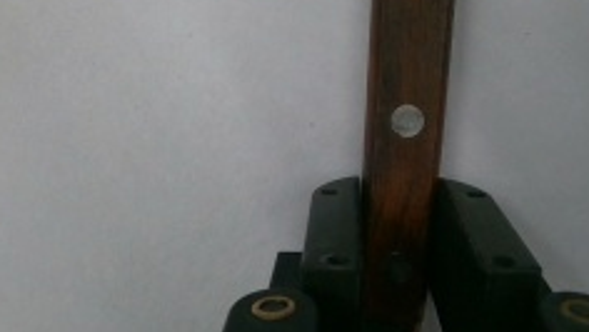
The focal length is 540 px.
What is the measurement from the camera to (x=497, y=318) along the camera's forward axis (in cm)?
6.6

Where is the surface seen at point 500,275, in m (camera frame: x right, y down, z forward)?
(0.026, 0.014, 0.065)

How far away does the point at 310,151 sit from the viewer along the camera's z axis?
10.4 cm

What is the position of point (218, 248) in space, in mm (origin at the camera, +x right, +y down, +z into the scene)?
(-14, 16, 106)

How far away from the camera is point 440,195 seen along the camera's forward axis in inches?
3.33

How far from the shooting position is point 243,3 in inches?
4.09

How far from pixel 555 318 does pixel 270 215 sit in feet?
0.188

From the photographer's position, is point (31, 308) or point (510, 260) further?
point (31, 308)

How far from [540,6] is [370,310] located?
0.066 m

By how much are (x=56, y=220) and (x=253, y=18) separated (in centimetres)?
5.4

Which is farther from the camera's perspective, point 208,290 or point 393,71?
point 208,290

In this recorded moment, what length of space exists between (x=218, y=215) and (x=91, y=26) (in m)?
0.043

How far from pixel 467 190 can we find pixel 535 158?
0.093 ft

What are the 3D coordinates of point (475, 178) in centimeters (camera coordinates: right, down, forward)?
(3.6, 0.2, 10.5)

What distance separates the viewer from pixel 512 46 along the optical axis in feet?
0.335

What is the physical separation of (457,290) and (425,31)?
0.038 metres

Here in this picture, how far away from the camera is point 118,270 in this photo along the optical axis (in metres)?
0.108

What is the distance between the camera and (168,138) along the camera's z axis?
0.106 meters

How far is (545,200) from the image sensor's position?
0.339 feet

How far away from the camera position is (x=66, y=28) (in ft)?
0.351

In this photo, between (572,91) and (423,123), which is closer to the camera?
(423,123)
